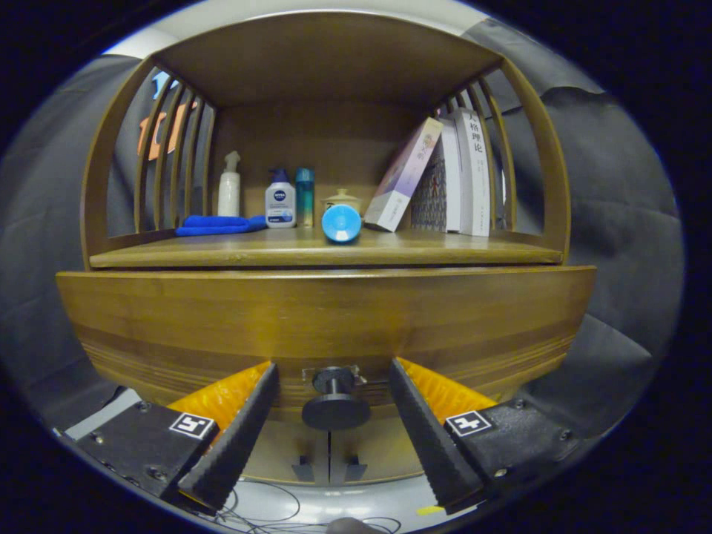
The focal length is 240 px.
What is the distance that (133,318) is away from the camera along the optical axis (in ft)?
0.382

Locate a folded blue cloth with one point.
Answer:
[216,225]

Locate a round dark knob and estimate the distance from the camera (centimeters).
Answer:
(335, 404), 10.3 centimeters

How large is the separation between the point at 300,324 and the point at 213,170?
1.634 feet

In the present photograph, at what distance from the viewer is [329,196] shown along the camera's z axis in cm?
48.5

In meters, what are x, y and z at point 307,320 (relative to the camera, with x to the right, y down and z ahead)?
(-0.028, 0.036, 0.135)

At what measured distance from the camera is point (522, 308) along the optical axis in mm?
162

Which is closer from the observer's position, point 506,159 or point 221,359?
point 221,359

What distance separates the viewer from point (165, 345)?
0.412 feet

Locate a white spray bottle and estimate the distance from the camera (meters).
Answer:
(229, 194), 0.408 meters

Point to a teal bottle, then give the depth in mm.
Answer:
(305, 196), 458 mm

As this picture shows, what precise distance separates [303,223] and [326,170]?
14.2 cm

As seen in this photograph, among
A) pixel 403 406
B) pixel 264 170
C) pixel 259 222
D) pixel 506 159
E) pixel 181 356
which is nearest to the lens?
pixel 403 406

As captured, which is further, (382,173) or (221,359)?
(382,173)

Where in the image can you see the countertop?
(186,256)

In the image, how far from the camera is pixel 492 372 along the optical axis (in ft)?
0.583

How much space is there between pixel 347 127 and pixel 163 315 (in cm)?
53.4

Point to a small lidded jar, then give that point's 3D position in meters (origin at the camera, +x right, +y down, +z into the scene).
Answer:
(342,199), at (-0.023, -0.139, 0.411)

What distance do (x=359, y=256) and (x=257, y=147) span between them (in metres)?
0.464

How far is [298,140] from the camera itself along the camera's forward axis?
44.4 centimetres

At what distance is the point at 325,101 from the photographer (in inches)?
16.84

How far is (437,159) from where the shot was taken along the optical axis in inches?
14.38

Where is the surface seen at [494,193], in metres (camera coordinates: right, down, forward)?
(0.228, -0.135, 0.323)
